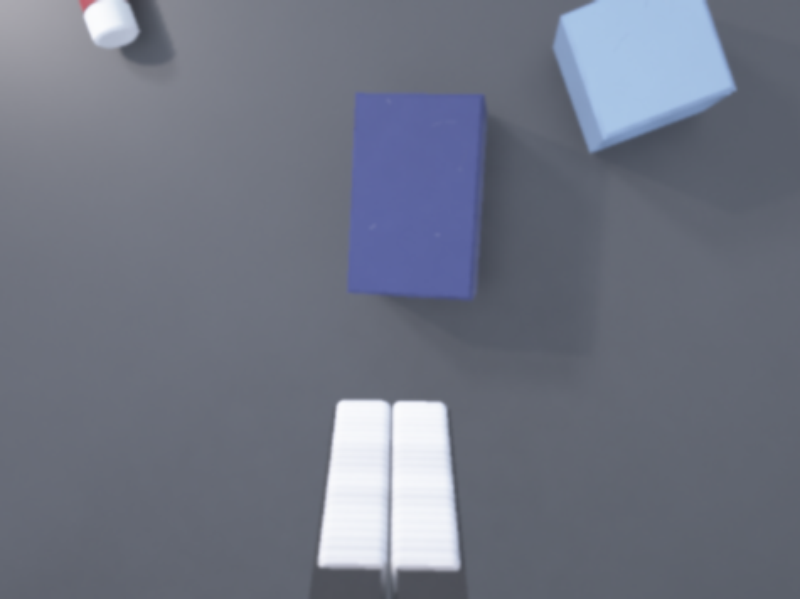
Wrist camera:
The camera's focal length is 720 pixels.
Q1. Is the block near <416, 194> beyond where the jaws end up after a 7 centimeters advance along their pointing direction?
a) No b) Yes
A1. b) Yes

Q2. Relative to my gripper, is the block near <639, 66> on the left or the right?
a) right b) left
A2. a) right

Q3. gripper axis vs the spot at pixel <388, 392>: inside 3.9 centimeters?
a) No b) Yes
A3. a) No

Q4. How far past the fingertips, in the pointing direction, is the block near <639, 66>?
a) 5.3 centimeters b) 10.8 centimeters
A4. b) 10.8 centimeters

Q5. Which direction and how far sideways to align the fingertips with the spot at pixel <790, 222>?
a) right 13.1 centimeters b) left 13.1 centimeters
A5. a) right 13.1 centimeters

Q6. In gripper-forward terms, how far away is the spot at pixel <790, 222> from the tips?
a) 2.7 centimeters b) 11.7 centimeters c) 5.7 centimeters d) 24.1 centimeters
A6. b) 11.7 centimeters

